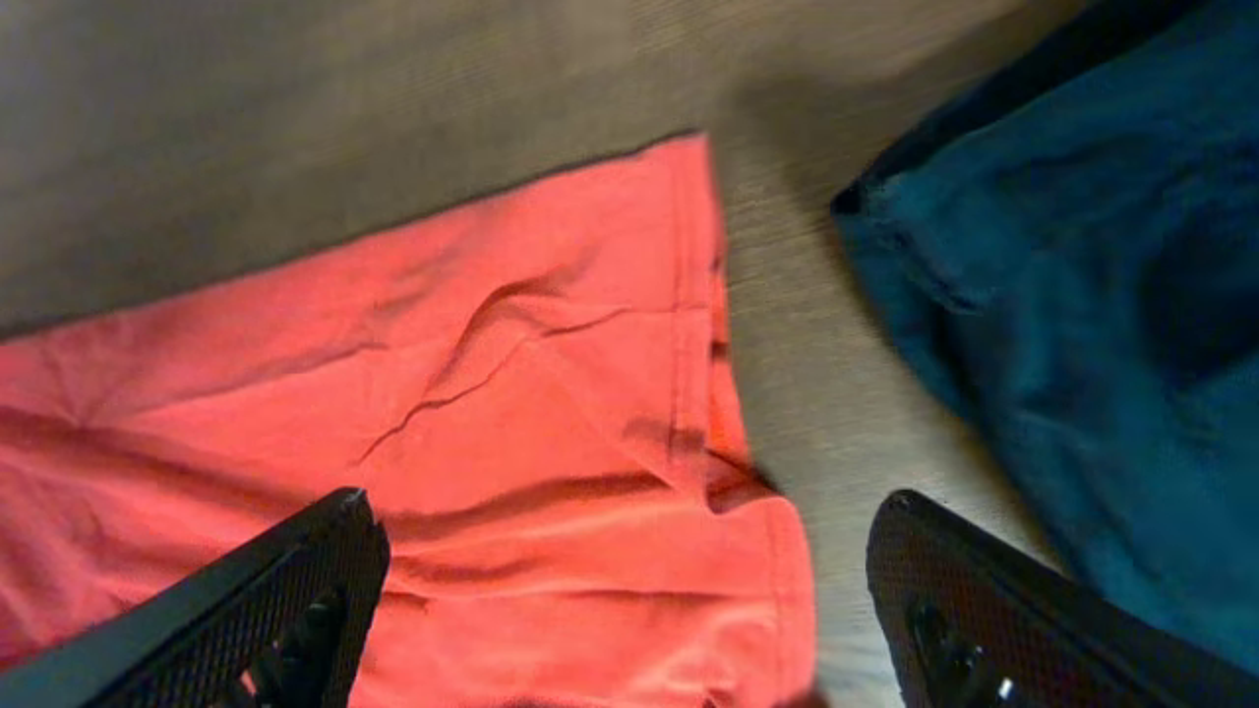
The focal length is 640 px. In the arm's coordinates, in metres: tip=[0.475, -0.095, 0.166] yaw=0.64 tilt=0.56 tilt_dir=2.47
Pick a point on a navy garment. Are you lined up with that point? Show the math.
Navy garment: at (1051, 219)
Spot straight below the gripper: (692, 479)
Error right in the image ≈ 0.106 m
Error up in the image ≈ 0.081 m
Image right, in the arm's axes = (cos(yaw), sin(yaw)) = (cos(0.64), sin(0.64)) = (0.802, 0.597)
Image up, in the arm's axes = (-sin(yaw), cos(yaw)) = (-0.597, 0.802)
Move = error right · image right + error up · image up = 0.106 · (0.802, 0.597) + 0.081 · (-0.597, 0.802) = (0.037, 0.128) m
Goal = tip + move = (0.475, -0.095) + (0.037, 0.128) = (0.512, 0.033) m
Distance to move = √(0.037² + 0.128²) = 0.133 m
Lined up (within 0.02 m)? 0.133 ≥ 0.02, so no
